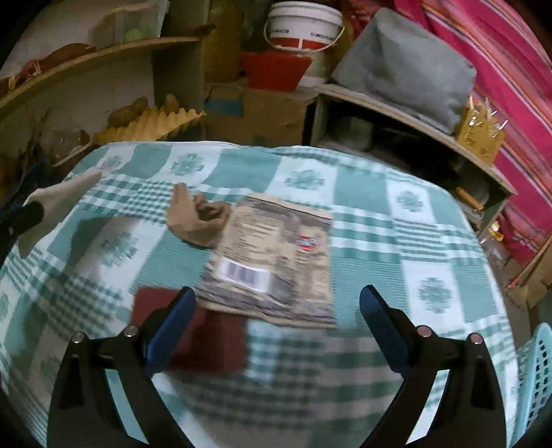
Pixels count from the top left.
**Where in the image do you see any brown paper, and how far from the camera (in mm)?**
column 196, row 220, 155 millimeters

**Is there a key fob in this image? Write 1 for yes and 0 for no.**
0

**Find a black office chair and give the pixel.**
not found

**At which pixel can you see a wrapper, and how far away, in mm?**
column 276, row 255, 156 millimeters

